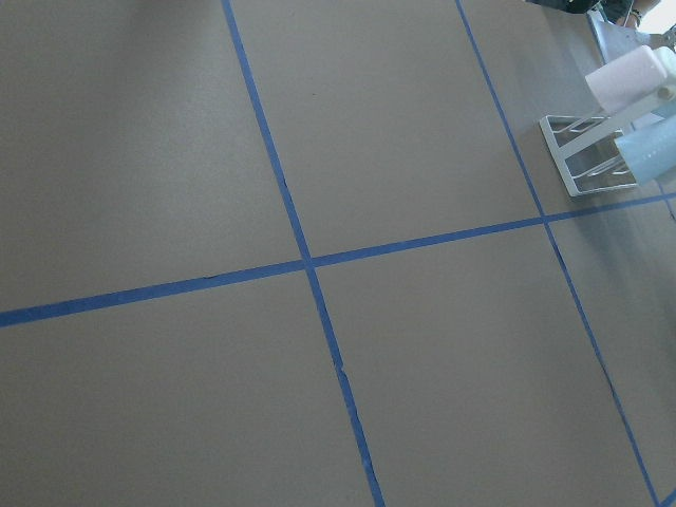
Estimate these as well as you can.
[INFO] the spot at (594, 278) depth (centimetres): 70.7
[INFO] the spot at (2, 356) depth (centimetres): 32.0
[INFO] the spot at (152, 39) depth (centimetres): 45.7
